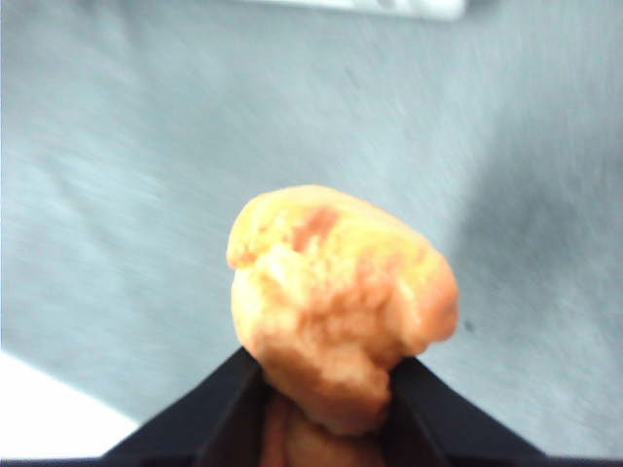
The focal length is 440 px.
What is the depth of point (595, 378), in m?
0.219
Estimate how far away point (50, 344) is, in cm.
32.9
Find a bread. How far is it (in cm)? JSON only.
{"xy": [336, 293], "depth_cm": 8.5}
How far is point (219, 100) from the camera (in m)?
0.314
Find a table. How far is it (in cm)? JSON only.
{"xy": [118, 195], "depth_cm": 33.0}
